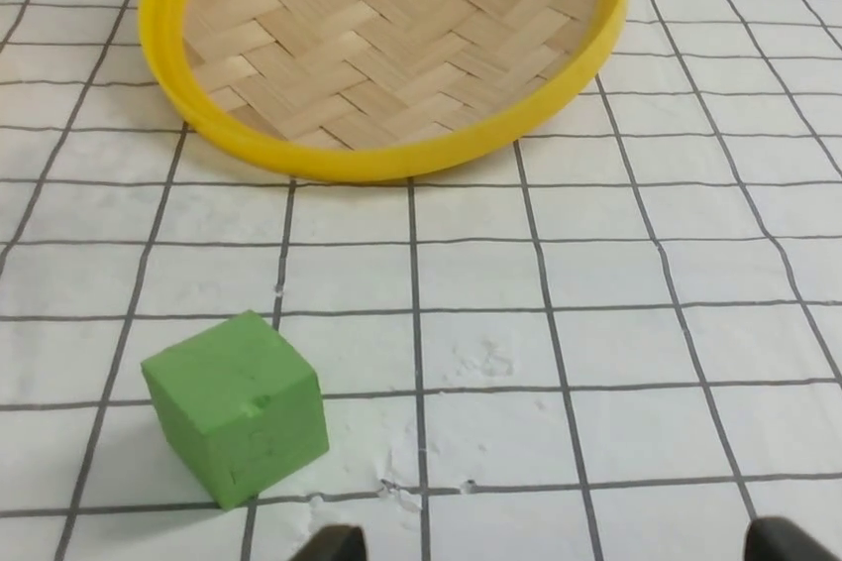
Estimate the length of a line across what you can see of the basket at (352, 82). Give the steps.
Real size ~ 18.0 cm
Edges: (159, 82), (588, 82)
Apparent size = 588 - 159 = 429 px
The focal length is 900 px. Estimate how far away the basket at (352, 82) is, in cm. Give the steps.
Depth = focal length * real size / apparent size = 900 * 18.0 / 429 = 37.8 cm
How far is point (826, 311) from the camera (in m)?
0.331
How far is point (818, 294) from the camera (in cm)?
33.8
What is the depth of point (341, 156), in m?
0.355
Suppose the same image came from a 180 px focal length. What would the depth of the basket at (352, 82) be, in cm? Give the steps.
Depth = focal length * real size / apparent size = 180 * 18.0 / 429 = 7.6 cm
